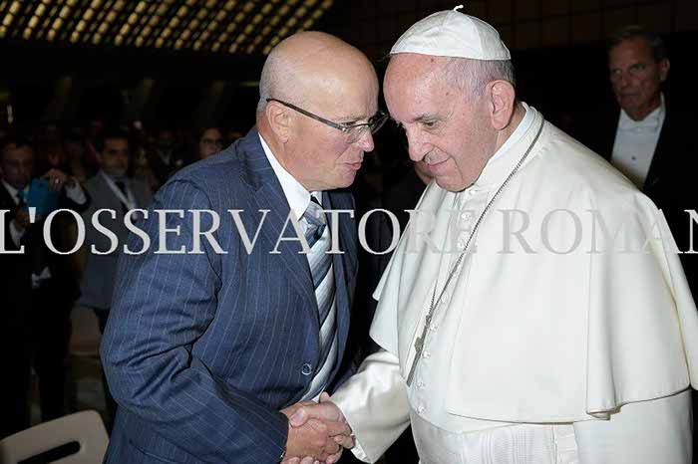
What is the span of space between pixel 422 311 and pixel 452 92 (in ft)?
2.09

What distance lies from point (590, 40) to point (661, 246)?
40.0 feet

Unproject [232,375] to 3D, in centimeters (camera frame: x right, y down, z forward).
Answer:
(-30, 37, 191)

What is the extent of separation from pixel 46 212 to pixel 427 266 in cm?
320

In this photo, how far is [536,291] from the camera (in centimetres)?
175

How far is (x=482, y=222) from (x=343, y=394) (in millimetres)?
649

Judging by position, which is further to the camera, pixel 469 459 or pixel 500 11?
pixel 500 11

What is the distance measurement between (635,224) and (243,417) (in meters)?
1.03

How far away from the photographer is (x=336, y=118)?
6.48ft

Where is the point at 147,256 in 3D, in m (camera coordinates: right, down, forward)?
(-0.47, 0.06, 1.75)

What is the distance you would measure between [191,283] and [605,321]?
0.95 metres

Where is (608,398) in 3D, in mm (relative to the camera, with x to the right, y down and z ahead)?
(561, 360, 1607)

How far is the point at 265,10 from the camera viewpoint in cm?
2559

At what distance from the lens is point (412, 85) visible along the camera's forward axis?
5.98 feet

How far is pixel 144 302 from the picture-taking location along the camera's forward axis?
171 centimetres

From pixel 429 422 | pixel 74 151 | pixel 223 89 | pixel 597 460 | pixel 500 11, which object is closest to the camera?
pixel 597 460

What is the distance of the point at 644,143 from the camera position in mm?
4195

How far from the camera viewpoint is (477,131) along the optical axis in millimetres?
1878

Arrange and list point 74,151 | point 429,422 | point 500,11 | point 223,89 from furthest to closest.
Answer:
point 223,89 → point 500,11 → point 74,151 → point 429,422

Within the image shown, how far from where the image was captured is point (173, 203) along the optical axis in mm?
1800

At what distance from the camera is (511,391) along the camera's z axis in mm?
1728

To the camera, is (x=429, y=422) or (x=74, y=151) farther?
(x=74, y=151)

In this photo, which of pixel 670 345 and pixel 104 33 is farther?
pixel 104 33
